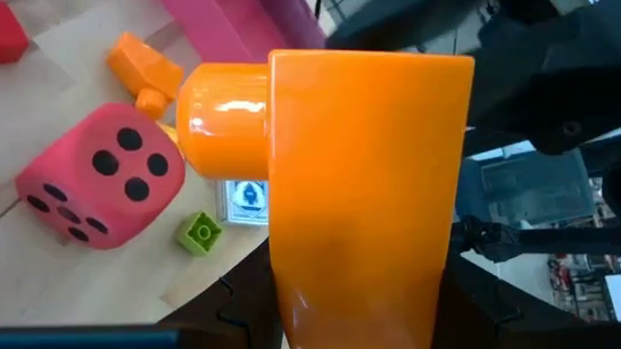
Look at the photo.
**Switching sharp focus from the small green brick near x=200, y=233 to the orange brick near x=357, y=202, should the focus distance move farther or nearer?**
Nearer.

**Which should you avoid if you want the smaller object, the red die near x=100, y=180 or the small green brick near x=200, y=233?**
The red die.

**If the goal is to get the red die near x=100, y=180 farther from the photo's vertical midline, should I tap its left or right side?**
Right.

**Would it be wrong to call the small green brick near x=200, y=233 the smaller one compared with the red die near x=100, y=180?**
No.

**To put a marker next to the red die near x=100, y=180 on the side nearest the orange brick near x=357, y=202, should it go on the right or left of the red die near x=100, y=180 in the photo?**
Right.

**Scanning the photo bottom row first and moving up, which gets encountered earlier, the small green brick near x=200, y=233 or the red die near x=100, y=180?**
The small green brick.

